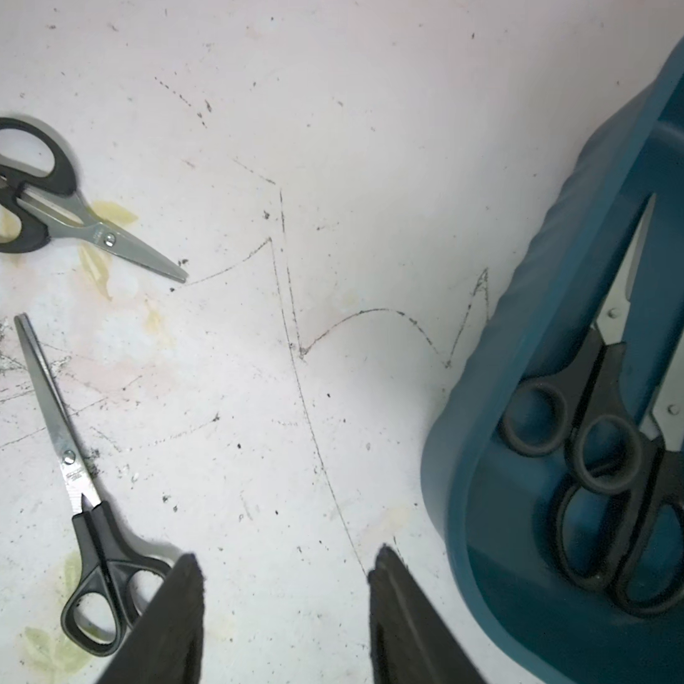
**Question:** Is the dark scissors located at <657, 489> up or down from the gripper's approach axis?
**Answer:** Down

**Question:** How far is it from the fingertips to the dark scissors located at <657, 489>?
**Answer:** Around 200 mm

